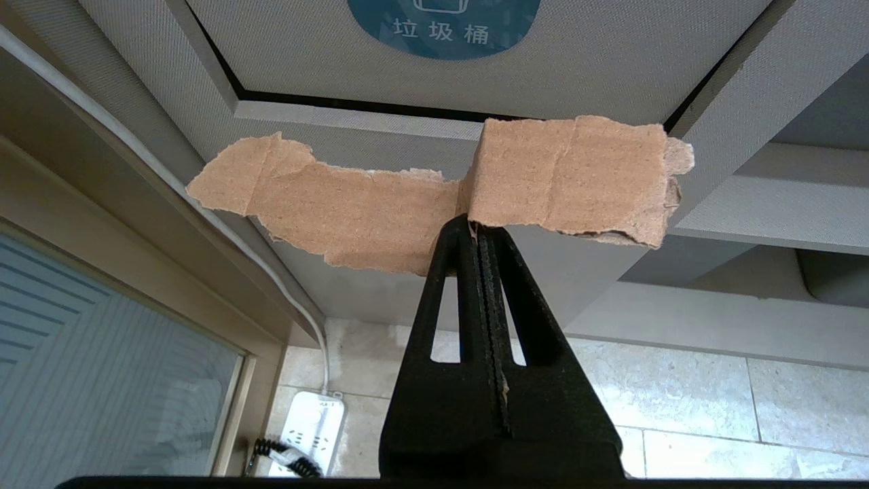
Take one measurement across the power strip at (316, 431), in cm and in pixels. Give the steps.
Real span ≈ 9.2 cm
Endpoints: (285, 423), (338, 438)
Apparent span = √((338 − 285)² + (438 − 423)²) = 55 px
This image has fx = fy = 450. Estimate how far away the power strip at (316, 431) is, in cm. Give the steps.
Depth = focal length × real span / apparent span = 450 × 9.2 / 55 = 75.3 cm
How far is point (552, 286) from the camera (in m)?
0.544
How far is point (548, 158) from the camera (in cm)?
10.7
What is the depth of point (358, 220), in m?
0.126
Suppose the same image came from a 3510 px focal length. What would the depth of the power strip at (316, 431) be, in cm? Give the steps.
Depth = focal length × real span / apparent span = 3510 × 9.2 / 55 = 587.1 cm
